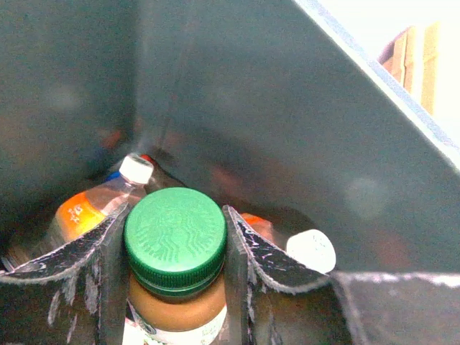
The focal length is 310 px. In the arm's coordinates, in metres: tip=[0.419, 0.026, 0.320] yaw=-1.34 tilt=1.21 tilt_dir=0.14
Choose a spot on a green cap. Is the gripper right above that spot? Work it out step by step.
Green cap: at (175, 223)
Spot straight below the gripper: (180, 210)
Offset right in the picture ≈ -0.008 m
Offset up in the picture ≈ -0.011 m
Picture right, in the arm's axes = (cos(yaw), sin(yaw)) = (cos(-1.34), sin(-1.34)) = (0.229, -0.973)
Picture up, in the arm's axes = (-sin(yaw), cos(yaw)) = (0.973, 0.229)
Move = offset right * picture right + offset up * picture up = -0.008 * (0.229, -0.973) + (-0.011) * (0.973, 0.229) = (-0.013, 0.005) m
New position = tip + move = (0.419, 0.026) + (-0.013, 0.005) = (0.406, 0.031) m
Distance to move = sqrt((-0.013)^2 + 0.005^2) = 0.014 m
Lined up (within 0.02 m)? 0.014 < 0.02, so yes
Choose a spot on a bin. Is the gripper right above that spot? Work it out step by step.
Bin: at (233, 86)
Spot straight below the gripper: (180, 210)
Offset right in the picture ≈ 0.037 m
Offset up in the picture ≈ 0.089 m
Picture right, in the arm's axes = (cos(yaw), sin(yaw)) = (cos(-1.34), sin(-1.34)) = (0.229, -0.973)
Picture up, in the arm's axes = (-sin(yaw), cos(yaw)) = (0.973, 0.229)
Move = offset right * picture right + offset up * picture up = 0.037 * (0.229, -0.973) + 0.089 * (0.973, 0.229) = (0.095, -0.016) m
New position = tip + move = (0.419, 0.026) + (0.095, -0.016) = (0.514, 0.010) m
Distance to move = sqrt(0.095^2 + (-0.016)^2) = 0.096 m
Lined up (within 0.02 m)? 0.096 >= 0.02, so no
